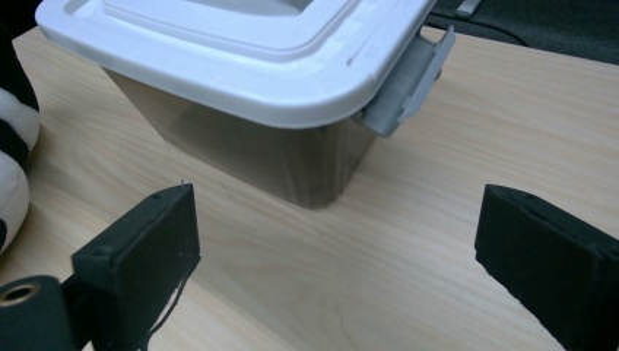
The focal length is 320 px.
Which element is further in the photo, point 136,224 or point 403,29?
point 403,29

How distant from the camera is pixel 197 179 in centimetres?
28.6

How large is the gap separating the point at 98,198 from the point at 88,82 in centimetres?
18.7

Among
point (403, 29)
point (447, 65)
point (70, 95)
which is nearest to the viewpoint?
point (403, 29)

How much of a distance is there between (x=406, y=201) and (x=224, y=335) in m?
0.166

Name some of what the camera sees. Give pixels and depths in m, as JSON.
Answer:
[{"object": "box", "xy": [263, 87], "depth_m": 0.146}, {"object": "latch", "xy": [405, 81], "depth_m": 0.181}]

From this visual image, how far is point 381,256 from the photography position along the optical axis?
0.231m

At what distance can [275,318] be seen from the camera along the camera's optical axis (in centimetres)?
21.4

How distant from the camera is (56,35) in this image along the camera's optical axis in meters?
0.194

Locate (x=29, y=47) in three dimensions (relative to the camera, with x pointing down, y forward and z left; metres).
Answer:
(-0.181, 0.447, 0.395)

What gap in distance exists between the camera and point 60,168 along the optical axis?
0.308 meters

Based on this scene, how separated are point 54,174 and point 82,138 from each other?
0.154 feet

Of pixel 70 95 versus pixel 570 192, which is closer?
pixel 570 192

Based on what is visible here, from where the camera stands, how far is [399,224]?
244mm

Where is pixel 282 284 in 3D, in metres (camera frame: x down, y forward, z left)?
(0.078, 0.226, 0.019)

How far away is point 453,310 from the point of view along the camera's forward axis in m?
0.206

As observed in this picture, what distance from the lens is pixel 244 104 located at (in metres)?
0.146

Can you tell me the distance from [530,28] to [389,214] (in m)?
1.631
